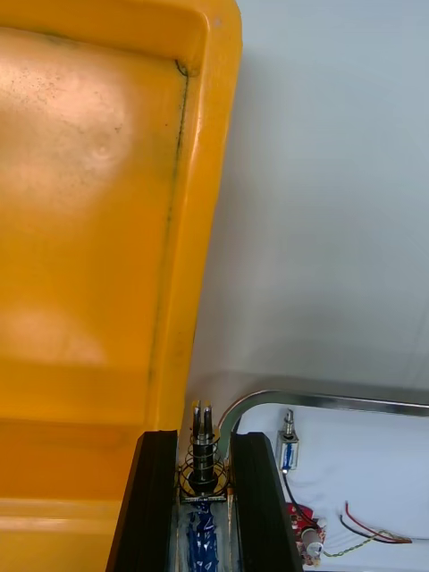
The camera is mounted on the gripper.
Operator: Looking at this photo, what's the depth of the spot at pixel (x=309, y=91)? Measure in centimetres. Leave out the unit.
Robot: 22.6
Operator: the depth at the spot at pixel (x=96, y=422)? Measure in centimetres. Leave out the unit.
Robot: 28.3
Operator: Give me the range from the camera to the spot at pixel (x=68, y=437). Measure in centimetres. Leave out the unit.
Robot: 27.2
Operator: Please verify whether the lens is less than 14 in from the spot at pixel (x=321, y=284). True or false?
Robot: true
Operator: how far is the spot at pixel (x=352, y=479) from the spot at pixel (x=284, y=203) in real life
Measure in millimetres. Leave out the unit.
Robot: 269
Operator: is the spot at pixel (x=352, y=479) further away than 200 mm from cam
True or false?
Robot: true
